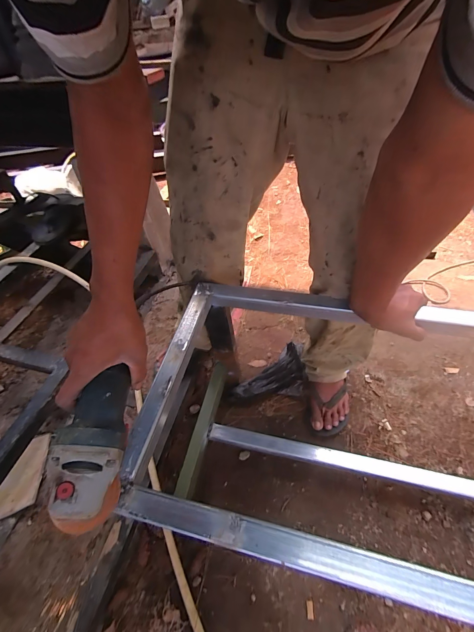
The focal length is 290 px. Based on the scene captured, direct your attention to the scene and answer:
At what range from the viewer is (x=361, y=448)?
730 millimetres

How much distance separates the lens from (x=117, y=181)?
343mm

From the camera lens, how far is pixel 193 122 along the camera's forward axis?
1.467 feet

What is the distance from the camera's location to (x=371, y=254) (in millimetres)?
344

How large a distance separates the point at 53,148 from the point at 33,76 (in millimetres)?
927

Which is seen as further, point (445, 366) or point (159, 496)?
point (445, 366)

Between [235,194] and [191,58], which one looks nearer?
[191,58]

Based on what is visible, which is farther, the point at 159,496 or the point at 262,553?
the point at 159,496

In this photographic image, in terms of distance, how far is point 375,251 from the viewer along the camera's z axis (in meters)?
0.337

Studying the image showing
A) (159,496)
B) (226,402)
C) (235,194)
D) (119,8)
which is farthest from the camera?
(226,402)

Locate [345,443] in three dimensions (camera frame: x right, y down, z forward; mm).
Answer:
(279, 327, 741)

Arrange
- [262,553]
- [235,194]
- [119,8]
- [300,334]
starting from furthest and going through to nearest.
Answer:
[300,334] → [235,194] → [262,553] → [119,8]

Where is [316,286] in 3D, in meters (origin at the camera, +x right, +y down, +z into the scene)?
(0.150, -0.055, 0.541)

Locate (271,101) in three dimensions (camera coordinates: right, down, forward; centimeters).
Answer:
(4.8, -29.9, 40.2)

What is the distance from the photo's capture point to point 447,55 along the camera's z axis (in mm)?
168

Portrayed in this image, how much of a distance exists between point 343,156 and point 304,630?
82.0cm

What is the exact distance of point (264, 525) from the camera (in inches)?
13.19

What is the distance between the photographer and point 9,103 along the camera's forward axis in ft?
4.364

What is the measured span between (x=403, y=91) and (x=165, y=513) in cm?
57.8

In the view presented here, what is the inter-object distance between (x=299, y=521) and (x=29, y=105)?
2.019m

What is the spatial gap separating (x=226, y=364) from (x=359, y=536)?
482 millimetres

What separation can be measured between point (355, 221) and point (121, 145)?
320 mm

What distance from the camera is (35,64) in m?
0.712
